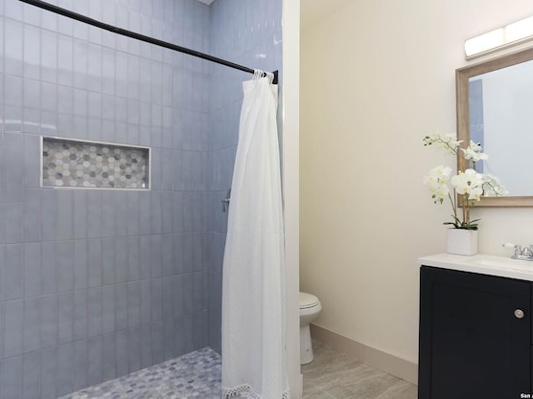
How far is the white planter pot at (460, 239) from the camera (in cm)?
182.9
